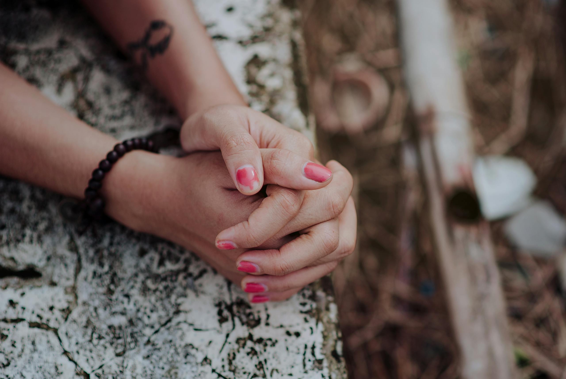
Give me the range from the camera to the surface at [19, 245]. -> 275 mm
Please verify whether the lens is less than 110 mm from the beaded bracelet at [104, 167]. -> no
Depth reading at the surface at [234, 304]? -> 262 mm
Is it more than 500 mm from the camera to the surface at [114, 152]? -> no
